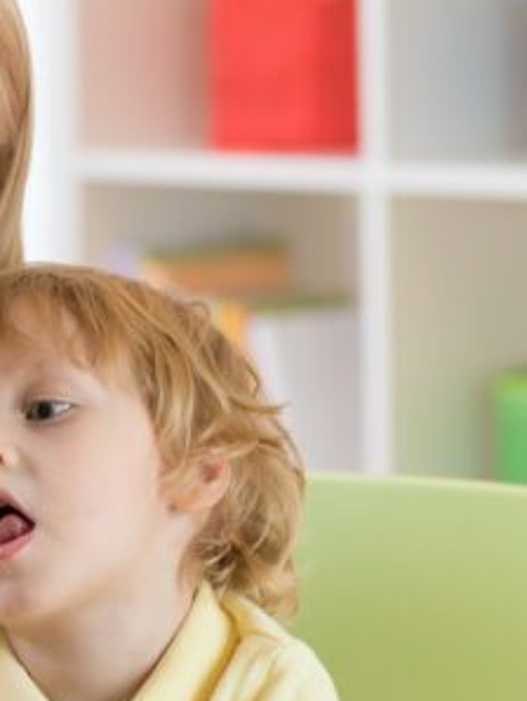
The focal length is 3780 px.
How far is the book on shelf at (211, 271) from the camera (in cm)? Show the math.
Edges: (109, 266), (291, 251)
Actual span ~ 18.1 cm
Span in pixels = sqrt((291 - 109)**2 + (266 - 251)**2) = 183 px
Depth = focal length * actual span / span in pixels = 3780 * 18.1 / 183 = 373.9 cm
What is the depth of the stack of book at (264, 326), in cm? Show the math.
Edges: (129, 246), (353, 472)
Actual span ~ 30.4 cm
Span in pixels = sqrt((353 - 129)**2 + (472 - 246)**2) = 318 px
Depth = focal length * actual span / span in pixels = 3780 * 30.4 / 318 = 361.4 cm
